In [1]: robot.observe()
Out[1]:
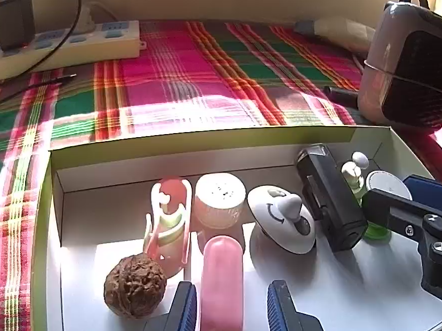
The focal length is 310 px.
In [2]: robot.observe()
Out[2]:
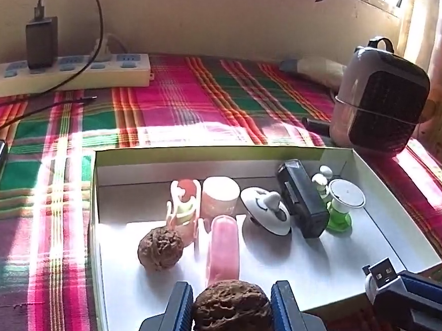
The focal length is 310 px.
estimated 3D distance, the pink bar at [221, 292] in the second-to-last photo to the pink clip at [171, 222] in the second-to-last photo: 4.7 cm
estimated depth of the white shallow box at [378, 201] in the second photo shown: 26.7 cm
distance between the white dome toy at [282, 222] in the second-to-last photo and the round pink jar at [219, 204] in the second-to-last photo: 3.4 cm
